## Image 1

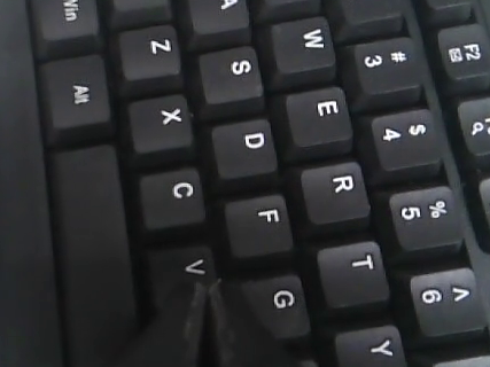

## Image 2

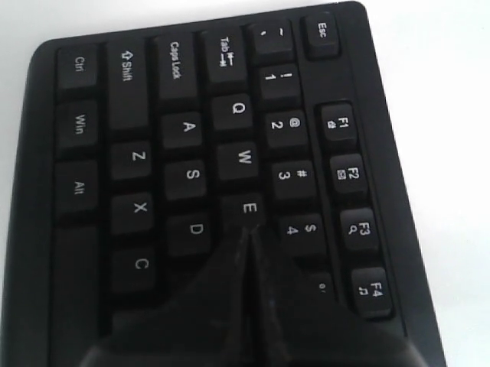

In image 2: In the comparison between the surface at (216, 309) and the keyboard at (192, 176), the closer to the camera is the surface at (216, 309).
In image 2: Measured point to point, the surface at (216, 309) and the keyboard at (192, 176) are 7 cm apart.
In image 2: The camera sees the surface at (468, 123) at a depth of 16 cm.
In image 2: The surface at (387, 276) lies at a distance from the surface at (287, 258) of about 5 cm.
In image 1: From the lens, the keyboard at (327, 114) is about 14 cm away.
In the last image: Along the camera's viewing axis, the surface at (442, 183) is 15 cm out.
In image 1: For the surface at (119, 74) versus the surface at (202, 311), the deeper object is the surface at (119, 74).
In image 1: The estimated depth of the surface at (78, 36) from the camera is 14 cm.
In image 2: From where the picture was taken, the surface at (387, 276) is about 12 cm away.
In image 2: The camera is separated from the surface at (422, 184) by 15 cm.
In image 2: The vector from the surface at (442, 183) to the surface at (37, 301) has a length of 16 cm.
